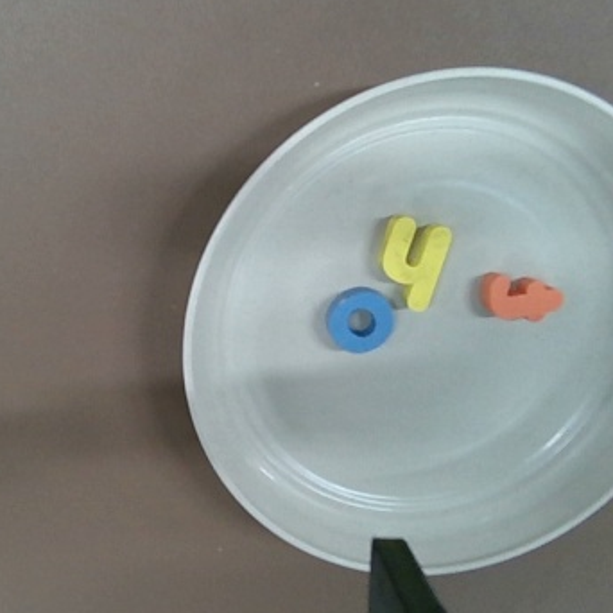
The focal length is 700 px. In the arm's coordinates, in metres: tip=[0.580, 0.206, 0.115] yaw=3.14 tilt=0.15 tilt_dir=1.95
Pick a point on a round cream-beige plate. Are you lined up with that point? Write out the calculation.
Round cream-beige plate: at (198, 337)
Spot straight below the gripper: (170, 373)
Error right in the picture ≈ 0.010 m
Error up in the picture ≈ 0.022 m
Picture right, in the arm's axes = (cos(yaw), sin(yaw)) = (cos(3.14), sin(3.14)) = (-1.000, 0.002)
Picture up, in the arm's axes = (-sin(yaw), cos(yaw)) = (-0.002, -1.000)
Move = error right × picture right + error up × picture up = 0.010 × (-1.000, 0.002) + 0.022 × (-0.002, -1.000) = (-0.010, -0.022) m
New position = tip + move = (0.580, 0.206) + (-0.010, -0.022) = (0.570, 0.184) m
Length of the move = √((-0.010)² + (-0.022)²) = 0.024 m
Lined up (within 0.02 m)? 0.024 ≥ 0.02, so no
